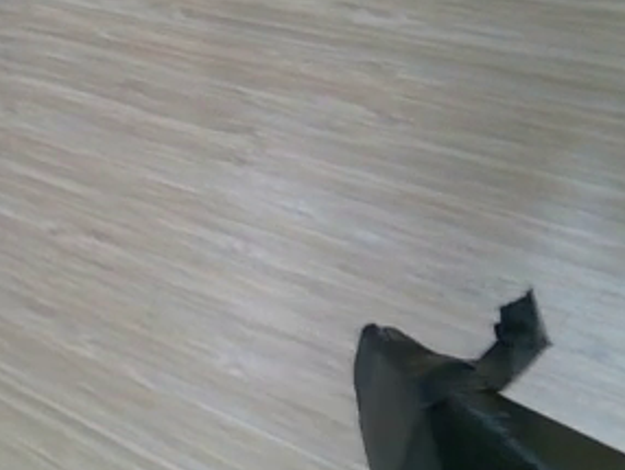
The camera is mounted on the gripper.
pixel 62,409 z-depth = 0.400 m
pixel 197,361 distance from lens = 0.361 m
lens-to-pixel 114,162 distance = 0.363 m
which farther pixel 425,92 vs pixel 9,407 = Pixel 9,407
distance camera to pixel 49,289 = 0.392 m
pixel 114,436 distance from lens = 0.388 m
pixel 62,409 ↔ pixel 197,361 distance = 0.087 m
